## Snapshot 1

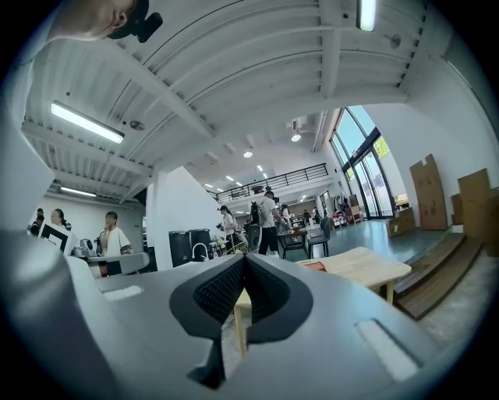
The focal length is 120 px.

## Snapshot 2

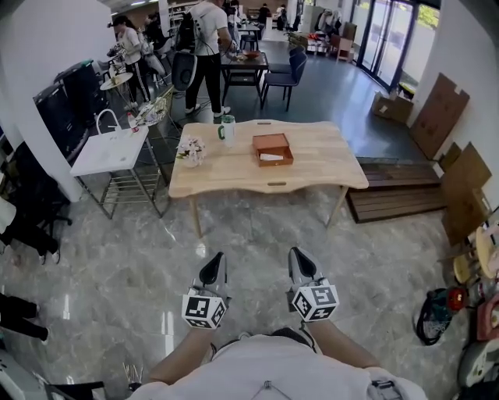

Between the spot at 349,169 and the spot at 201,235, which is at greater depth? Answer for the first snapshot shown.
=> spot at 349,169
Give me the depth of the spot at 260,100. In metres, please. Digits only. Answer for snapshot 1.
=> 1.39
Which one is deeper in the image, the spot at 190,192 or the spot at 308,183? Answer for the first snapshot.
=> spot at 308,183
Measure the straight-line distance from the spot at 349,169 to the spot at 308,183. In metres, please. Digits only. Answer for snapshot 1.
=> 2.26
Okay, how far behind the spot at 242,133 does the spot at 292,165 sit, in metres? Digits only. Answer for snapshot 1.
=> 4.96
